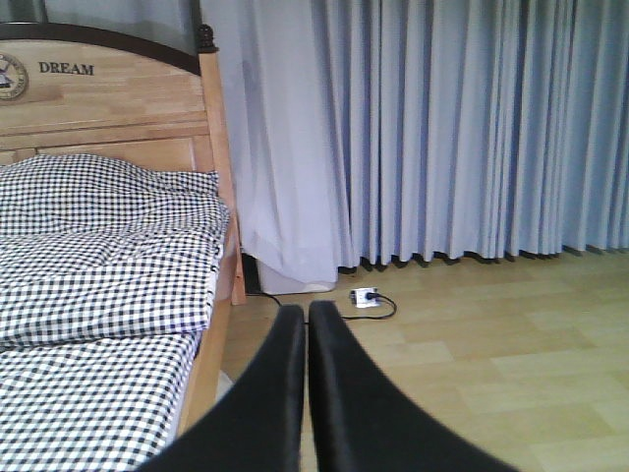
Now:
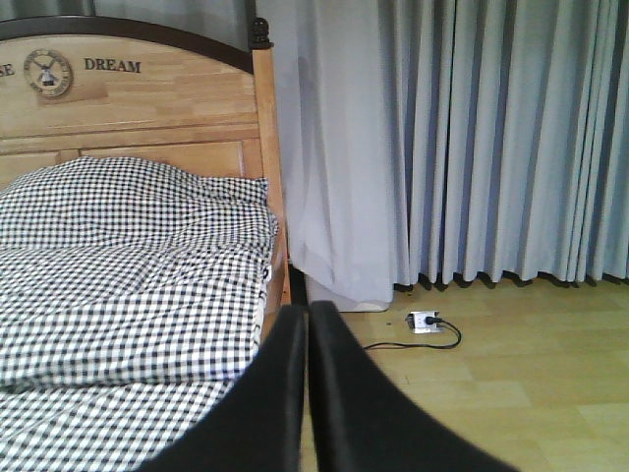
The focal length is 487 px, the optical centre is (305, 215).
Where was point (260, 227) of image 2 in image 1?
[212, 214]
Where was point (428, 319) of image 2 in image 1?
[368, 294]
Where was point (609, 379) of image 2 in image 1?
[520, 335]
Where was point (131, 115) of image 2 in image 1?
[86, 115]
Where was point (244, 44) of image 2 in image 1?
[191, 49]
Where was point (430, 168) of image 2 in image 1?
[366, 160]
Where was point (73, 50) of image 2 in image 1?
[27, 54]
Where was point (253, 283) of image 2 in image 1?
[205, 256]
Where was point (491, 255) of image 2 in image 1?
[423, 238]
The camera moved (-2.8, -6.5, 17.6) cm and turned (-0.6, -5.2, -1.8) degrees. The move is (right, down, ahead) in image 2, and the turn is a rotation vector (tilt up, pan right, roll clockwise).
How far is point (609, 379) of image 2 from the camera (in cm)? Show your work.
Match in image 1: (520, 335)
Lens distortion: small
Without the rotation = (520, 335) rotated by (0.6, 5.2, 1.8) degrees = (570, 343)
Disparity in x = 570 - 609 = -39 px
Pixels from centre = 570 - 305 = 265 px
Depth = (focal length * move right - pixels from centre * move ahead) / disparity = (487 * (-2.8) - 265 * 17.6) / (-39) = (-1363.6 - 4664) / (-39) = -6027.6 / (-39) = 154.6 cm
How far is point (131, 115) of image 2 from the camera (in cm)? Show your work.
Match in image 1: (86, 115)
Lens distortion: small
Without the rotation = (86, 115) rotated by (0.6, 5.2, 1.8) degrees = (140, 107)
Disparity in x = 140 - 131 = 9 px, too small to triangulate
Depth ≈ 168.5 cm
